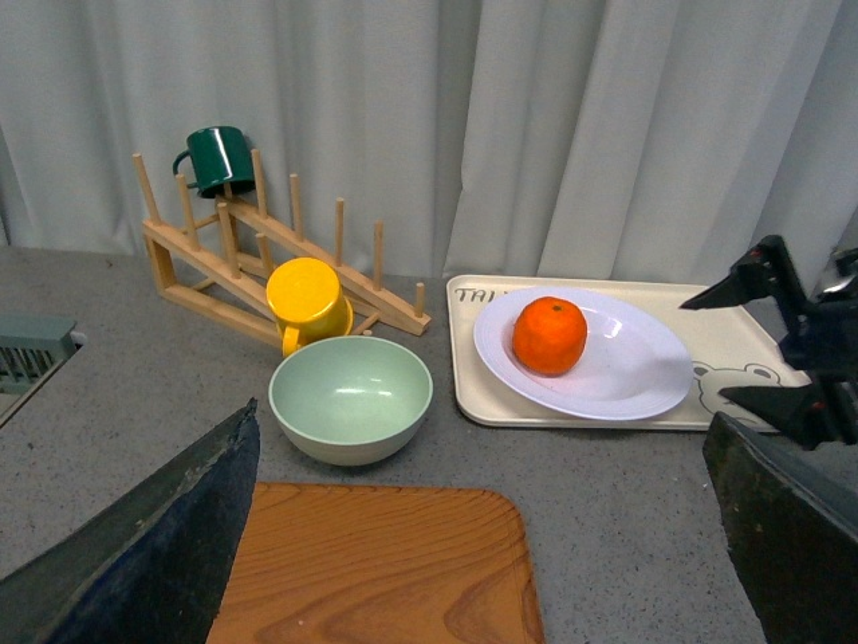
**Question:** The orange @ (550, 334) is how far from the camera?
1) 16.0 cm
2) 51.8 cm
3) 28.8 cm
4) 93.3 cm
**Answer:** 2

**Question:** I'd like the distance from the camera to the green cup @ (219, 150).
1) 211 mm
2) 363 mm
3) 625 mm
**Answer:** 3

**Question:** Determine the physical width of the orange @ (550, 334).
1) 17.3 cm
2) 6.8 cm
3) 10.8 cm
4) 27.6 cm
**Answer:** 2

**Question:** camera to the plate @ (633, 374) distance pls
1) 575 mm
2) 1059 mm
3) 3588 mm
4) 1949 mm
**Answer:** 1

